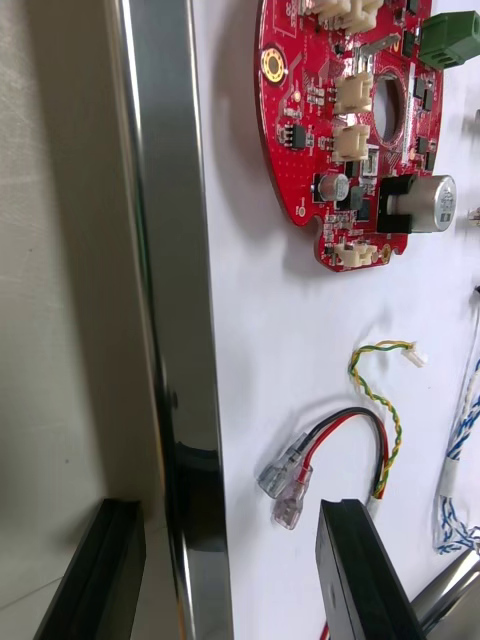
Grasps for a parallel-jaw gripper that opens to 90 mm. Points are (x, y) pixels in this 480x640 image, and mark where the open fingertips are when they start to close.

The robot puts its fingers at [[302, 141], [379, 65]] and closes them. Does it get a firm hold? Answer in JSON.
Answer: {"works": false, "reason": "blocked"}

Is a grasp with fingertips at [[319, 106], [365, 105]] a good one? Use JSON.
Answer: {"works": true}

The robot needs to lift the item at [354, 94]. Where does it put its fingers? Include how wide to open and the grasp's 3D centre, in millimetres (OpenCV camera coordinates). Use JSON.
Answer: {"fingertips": [[315, 116], [369, 117]], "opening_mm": 29, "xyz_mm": [31, -55, 107]}

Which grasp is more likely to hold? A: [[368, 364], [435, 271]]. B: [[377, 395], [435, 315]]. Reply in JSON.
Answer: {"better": "B", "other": "misses"}

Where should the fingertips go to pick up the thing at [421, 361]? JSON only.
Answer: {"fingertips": [[385, 383], [427, 326]]}

